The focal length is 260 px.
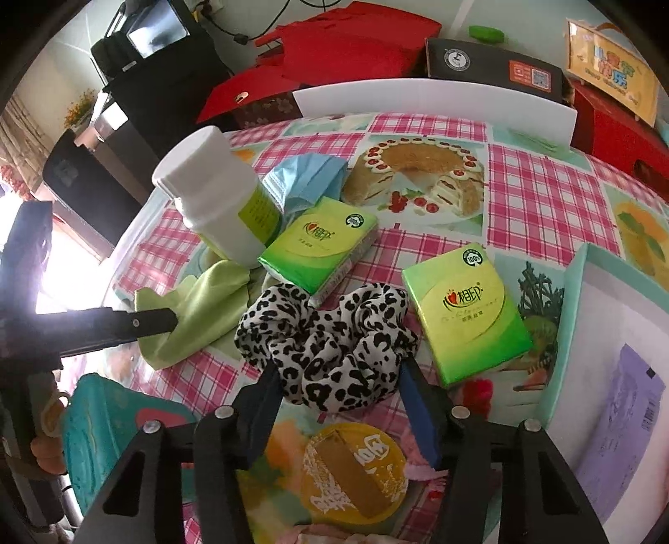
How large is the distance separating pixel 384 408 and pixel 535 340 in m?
0.090

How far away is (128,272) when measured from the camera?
246 millimetres

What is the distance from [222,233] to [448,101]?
0.985 ft

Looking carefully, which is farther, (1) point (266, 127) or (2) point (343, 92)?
(1) point (266, 127)

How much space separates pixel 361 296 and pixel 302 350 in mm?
40

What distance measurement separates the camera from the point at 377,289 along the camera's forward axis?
0.128 meters

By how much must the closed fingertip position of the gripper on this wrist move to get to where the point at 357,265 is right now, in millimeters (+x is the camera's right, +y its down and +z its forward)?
(11, -55, 33)

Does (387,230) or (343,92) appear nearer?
(387,230)

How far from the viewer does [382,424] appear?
11.4 cm

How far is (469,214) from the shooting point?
0.154m

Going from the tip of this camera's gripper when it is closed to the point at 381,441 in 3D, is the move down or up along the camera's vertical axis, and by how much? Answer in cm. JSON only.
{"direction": "down", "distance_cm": 2.6}

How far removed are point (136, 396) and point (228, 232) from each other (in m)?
0.115

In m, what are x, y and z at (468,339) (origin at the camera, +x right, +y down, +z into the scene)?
(0.056, 0.019, 0.099)

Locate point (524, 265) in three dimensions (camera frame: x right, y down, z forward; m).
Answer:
(0.114, -0.018, 0.127)

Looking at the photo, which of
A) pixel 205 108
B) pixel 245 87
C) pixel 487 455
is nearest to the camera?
pixel 487 455

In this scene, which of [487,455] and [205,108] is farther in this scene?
[205,108]

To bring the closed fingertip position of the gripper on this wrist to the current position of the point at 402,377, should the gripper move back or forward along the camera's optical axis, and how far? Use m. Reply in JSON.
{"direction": "back", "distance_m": 0.026}

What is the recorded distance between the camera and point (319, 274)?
0.138 m

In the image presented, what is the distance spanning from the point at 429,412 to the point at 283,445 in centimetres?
8.8

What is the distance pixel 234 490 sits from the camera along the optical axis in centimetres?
4.6

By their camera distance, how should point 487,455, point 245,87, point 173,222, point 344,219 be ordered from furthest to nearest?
1. point 245,87
2. point 173,222
3. point 344,219
4. point 487,455

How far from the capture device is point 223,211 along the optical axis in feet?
0.443

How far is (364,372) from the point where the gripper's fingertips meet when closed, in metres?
0.029

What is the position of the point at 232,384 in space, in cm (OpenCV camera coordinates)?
(-6.8, 5.7, 14.8)

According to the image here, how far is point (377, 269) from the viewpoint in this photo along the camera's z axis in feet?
0.516

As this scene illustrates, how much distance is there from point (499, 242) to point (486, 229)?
0.51 inches

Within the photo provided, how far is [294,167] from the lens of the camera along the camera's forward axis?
0.183 m
